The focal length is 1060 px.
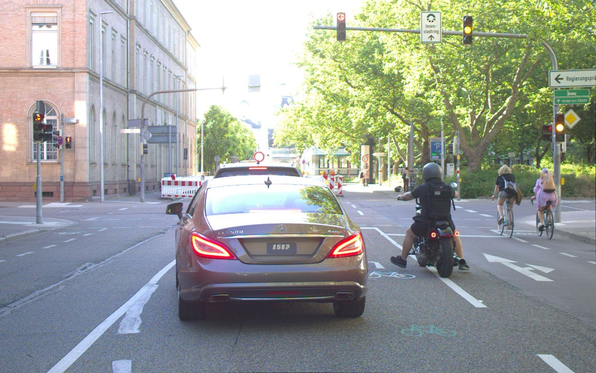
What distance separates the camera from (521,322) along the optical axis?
10.7 meters

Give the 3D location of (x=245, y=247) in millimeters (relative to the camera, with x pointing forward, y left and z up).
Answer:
(9654, 457, -582)

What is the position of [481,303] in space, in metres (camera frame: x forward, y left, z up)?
(12.13, -2.12, -1.37)

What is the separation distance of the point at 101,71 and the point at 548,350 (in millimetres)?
41633

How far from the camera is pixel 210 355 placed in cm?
866

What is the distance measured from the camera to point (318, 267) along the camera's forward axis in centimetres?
972

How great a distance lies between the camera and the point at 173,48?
74.9 m

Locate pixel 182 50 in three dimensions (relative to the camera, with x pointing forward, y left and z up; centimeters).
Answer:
(7862, 842, 967)

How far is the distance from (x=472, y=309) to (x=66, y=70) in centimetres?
3917

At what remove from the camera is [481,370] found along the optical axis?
8.21 m

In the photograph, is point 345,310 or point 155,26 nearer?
point 345,310

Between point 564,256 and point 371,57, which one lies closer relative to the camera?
point 564,256

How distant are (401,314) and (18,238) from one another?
49.3ft

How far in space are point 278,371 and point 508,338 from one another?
2696 millimetres

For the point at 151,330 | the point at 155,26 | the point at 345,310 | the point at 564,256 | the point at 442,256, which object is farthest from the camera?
the point at 155,26

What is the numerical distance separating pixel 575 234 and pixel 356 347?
57.3 feet

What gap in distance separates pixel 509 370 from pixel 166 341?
3086 millimetres

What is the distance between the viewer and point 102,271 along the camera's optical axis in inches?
637

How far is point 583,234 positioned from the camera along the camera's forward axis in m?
24.9

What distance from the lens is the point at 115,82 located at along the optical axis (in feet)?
174

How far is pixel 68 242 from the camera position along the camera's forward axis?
74.3 feet

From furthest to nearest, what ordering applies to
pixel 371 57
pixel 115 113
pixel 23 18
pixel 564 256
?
1. pixel 371 57
2. pixel 115 113
3. pixel 23 18
4. pixel 564 256

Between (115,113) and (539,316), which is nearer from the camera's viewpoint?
(539,316)
